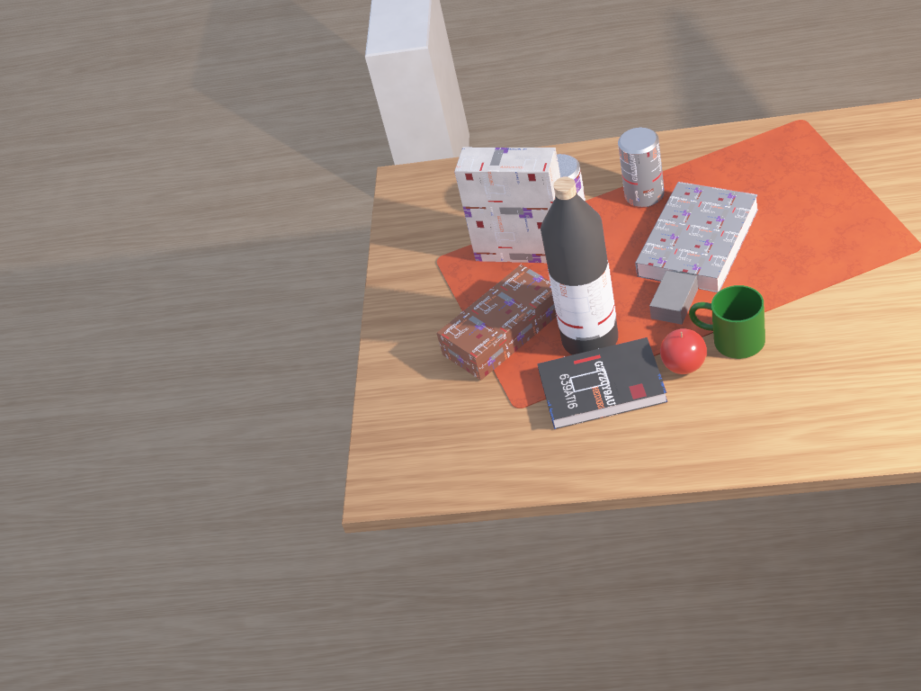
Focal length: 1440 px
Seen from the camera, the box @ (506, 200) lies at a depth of 2.25m.
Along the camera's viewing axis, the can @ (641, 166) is 2.32m out.
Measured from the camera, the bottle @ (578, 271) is 2.05m away.
